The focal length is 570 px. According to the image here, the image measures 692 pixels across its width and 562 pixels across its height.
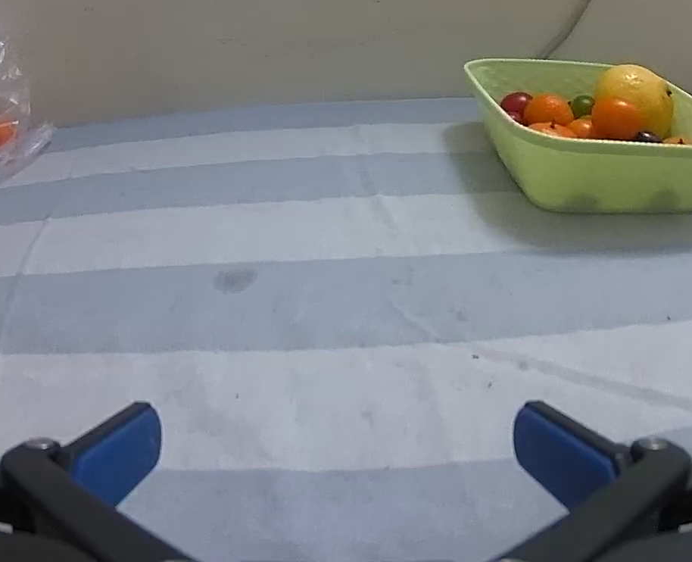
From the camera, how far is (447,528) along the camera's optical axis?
0.179 m

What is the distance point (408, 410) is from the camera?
21.9 centimetres

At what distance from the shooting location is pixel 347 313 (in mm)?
263

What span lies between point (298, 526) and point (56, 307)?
18.0 cm

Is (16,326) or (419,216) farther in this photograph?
(419,216)

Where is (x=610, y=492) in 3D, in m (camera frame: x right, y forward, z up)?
(0.041, 0.075, -0.033)

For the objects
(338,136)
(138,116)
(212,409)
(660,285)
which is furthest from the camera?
(138,116)

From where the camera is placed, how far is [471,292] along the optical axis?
0.271 m

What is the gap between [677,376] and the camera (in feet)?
0.727

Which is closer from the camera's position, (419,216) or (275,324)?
(275,324)

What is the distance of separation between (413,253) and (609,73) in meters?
0.224

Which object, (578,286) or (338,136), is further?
(338,136)

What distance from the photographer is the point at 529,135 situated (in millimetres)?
285

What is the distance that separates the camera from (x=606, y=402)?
0.215 m

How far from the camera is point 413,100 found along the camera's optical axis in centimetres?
49.2

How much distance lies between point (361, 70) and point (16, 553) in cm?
48.6

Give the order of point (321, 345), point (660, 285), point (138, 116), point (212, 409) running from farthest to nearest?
point (138, 116) > point (660, 285) > point (321, 345) > point (212, 409)

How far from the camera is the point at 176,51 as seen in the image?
1.486 feet

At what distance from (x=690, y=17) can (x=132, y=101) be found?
565 mm

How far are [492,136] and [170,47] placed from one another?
28.8 centimetres

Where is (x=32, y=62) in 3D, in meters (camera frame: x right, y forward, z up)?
(-0.289, 0.433, 0.201)

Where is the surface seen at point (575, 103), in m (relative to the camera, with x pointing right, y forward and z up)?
(0.183, 0.406, 0.141)

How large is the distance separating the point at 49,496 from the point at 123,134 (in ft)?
1.437
